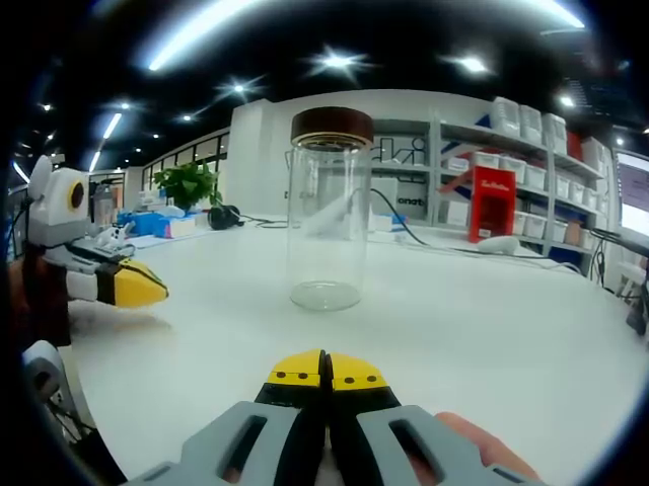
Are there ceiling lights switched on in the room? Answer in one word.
Yes
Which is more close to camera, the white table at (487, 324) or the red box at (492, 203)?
the white table
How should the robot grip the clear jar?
Gently, around its sides, without squeezing hard
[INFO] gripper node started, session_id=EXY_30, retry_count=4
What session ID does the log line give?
The session ID is EXY_30.
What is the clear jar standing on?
The white table
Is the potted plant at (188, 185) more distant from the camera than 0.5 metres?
yes
